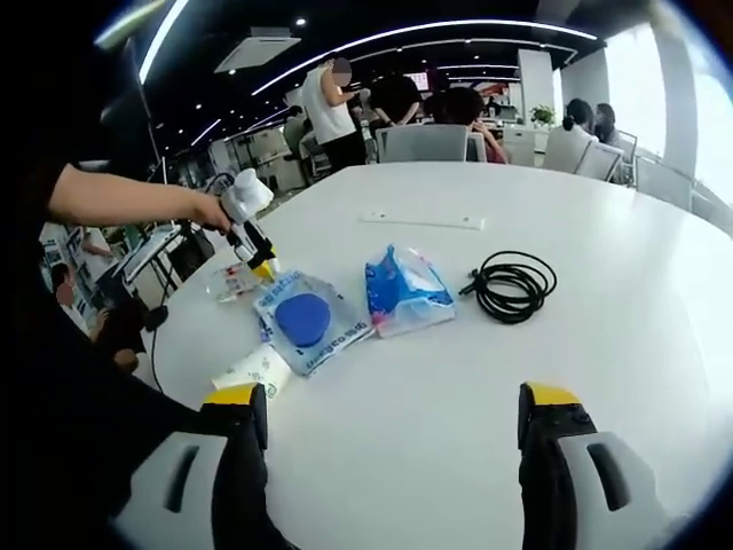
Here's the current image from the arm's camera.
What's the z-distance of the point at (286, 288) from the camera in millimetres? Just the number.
414

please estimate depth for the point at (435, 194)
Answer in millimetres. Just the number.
671

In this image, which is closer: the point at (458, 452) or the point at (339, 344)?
point at (458, 452)

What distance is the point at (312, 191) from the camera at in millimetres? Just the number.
950

